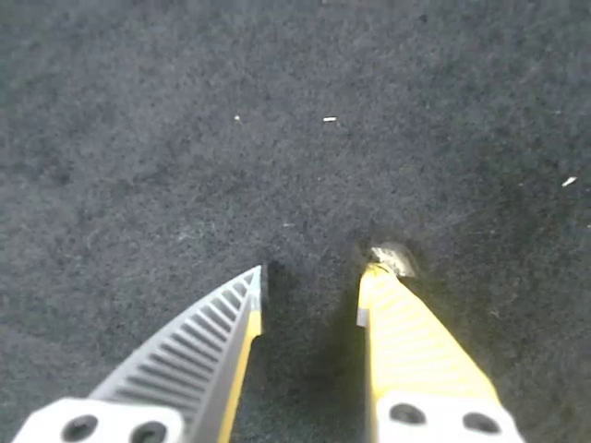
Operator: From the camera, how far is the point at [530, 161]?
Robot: Around 115 millimeters.
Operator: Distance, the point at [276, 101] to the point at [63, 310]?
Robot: Around 85 millimeters.
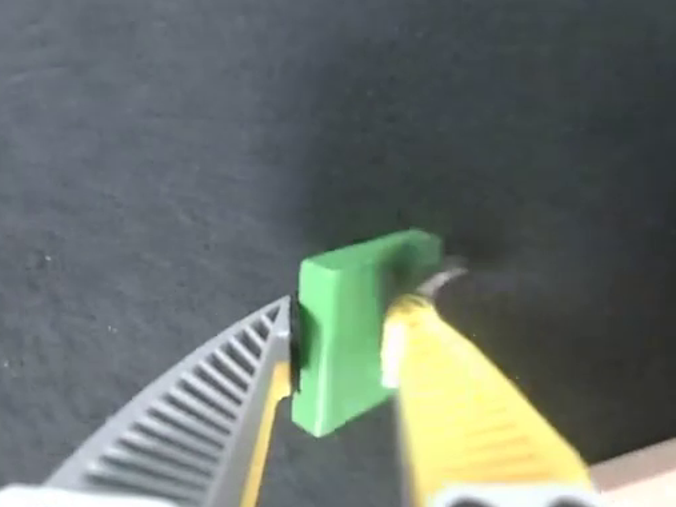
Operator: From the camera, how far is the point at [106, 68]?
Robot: Around 103 millimeters.
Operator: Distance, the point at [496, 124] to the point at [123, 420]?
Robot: Around 77 millimeters.
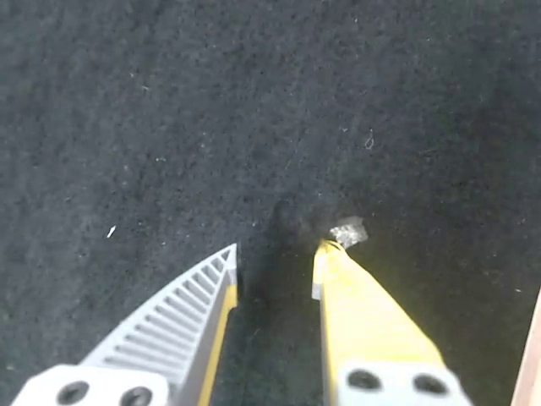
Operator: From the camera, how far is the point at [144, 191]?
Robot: Around 139 millimeters.
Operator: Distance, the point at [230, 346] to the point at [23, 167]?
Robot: Around 97 millimeters.
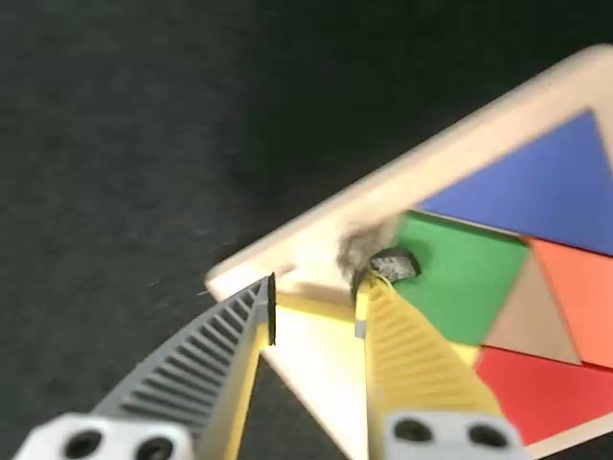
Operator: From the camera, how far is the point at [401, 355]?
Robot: Around 95 millimeters.
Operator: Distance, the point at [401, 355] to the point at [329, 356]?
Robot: Around 46 millimeters.
